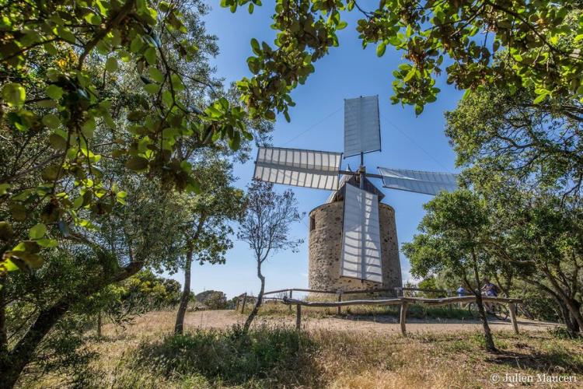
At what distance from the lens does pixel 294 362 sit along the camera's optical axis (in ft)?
17.3

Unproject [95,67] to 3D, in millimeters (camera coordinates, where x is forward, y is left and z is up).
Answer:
(5422, 3510, 2273)

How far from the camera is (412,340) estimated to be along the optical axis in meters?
6.76

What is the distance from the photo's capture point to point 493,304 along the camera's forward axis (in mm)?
13312

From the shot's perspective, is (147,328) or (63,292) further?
(147,328)

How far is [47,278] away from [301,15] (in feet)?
12.0

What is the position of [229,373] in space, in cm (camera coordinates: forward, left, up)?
(505, 103, -297)

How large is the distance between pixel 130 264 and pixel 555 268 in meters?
10.1

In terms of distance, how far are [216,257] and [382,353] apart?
5416 mm

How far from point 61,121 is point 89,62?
19.8ft

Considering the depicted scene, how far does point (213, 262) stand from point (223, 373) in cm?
430

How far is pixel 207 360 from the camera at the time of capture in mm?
5500

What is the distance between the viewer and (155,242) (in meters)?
5.39

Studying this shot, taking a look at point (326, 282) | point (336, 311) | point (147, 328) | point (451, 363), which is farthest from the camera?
point (326, 282)

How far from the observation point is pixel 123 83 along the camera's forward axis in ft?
20.0

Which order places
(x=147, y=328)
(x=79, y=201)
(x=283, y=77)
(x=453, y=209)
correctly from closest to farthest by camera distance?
(x=79, y=201)
(x=283, y=77)
(x=453, y=209)
(x=147, y=328)

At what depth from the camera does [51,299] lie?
11.1 ft

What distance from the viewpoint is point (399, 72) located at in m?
2.28

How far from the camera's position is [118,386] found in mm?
3832

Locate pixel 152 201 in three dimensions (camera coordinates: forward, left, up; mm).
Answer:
(5734, 2624, -125)

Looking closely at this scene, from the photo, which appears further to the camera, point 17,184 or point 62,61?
point 17,184

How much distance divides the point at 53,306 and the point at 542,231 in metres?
8.34

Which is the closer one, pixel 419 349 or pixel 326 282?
pixel 419 349
